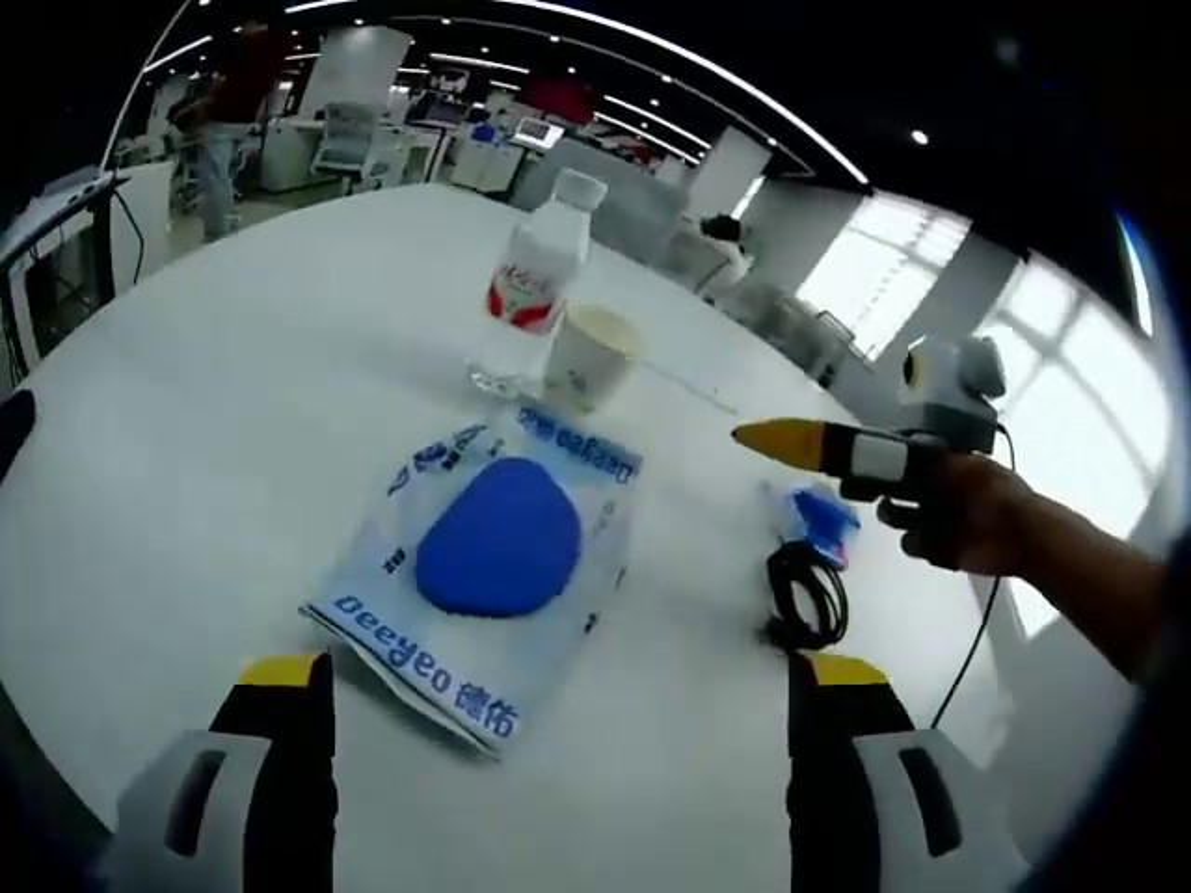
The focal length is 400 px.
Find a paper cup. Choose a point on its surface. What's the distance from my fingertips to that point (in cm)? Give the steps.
Where the fingertips would meet: pixel (569, 625), depth: about 12.4 cm
Paper cup: pixel (598, 343), depth: about 25.9 cm
Forward = object depth - fingertip depth = 25.9 - 12.4 = 13.5 cm
Right of the fingertips: about 1.7 cm
Down from the fingertips: about -13.9 cm
Straight-line distance = sqrt(forward^2 + right^2 + down^2) = sqrt(13.5^2 + 1.7^2 + (-13.9)^2) = 19.5 cm
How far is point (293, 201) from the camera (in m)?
2.118
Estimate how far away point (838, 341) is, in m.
1.339
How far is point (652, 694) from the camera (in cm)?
19.1
